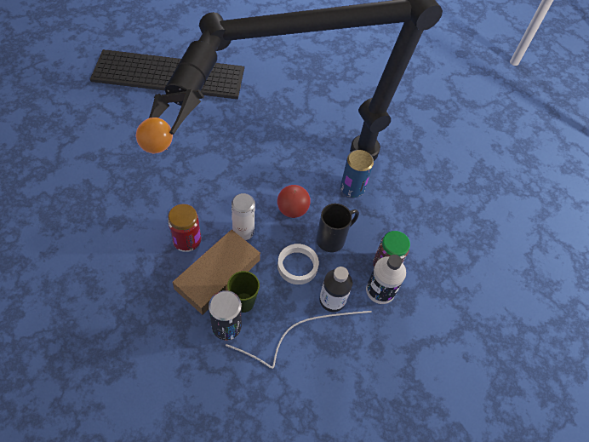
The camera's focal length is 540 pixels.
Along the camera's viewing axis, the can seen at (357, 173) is 4.3 feet out.
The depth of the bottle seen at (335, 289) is 3.8 feet.
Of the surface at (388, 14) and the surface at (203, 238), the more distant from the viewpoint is the surface at (203, 238).
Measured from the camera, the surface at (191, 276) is 4.0 feet away.
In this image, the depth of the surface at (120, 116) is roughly 4.9 feet.
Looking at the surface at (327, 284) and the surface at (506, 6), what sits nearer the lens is the surface at (327, 284).
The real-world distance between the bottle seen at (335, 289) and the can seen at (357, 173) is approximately 1.0 feet.
